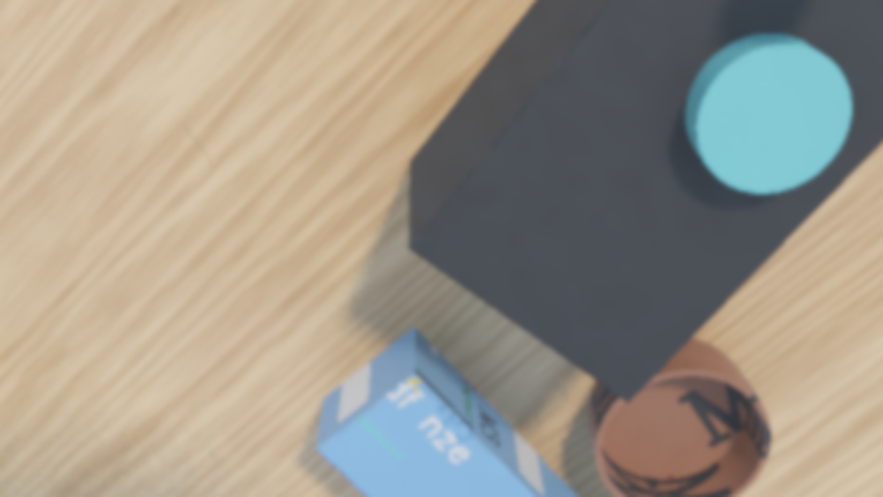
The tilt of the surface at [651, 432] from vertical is 90 degrees.
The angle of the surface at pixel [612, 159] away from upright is 90 degrees.
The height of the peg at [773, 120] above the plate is 7 millimeters.
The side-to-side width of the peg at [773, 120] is 20 millimeters.
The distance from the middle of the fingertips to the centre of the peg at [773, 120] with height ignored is 88 millimeters.
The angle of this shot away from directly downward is 21 degrees.
